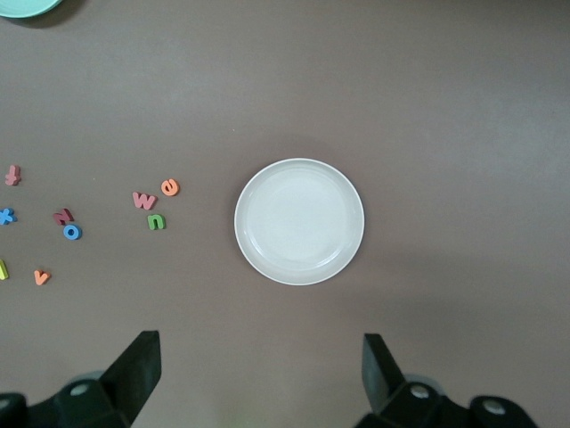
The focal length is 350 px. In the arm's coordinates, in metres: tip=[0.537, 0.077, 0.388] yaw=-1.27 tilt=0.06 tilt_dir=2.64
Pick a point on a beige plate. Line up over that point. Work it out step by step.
Beige plate: pixel (299, 222)
Where the gripper would land: (288, 215)
Error right in the image ≈ 0.018 m
Error up in the image ≈ -0.012 m
Image right, in the arm's axes = (cos(yaw), sin(yaw)) = (cos(-1.27), sin(-1.27)) = (0.296, -0.955)
Image up, in the arm's axes = (-sin(yaw), cos(yaw)) = (0.955, 0.296)
Move = error right · image right + error up · image up = 0.018 · (0.296, -0.955) + (-0.012) · (0.955, 0.296) = (-0.006, -0.021) m
New position = tip + move = (0.537, 0.077) + (-0.006, -0.021) = (0.531, 0.056) m
Length of the move = √((-0.006)² + (-0.021)²) = 0.022 m
Already lined up (within 0.02 m)? 0.022 ≥ 0.02, so no
